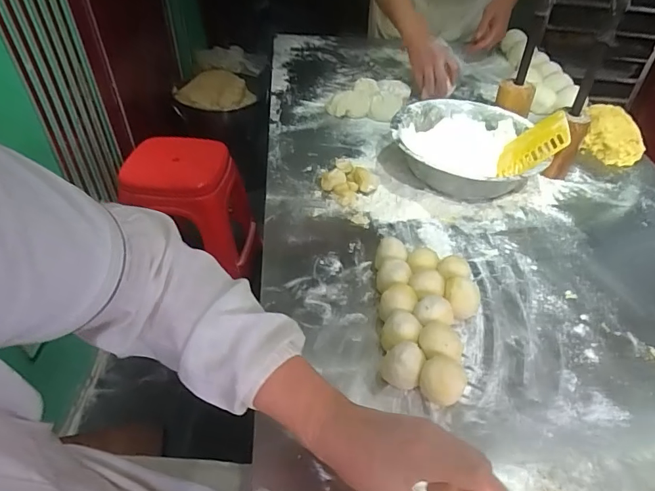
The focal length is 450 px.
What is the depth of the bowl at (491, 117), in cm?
83.4
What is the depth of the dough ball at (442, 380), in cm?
50.0
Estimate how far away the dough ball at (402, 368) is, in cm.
50.7
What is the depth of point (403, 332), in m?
0.522
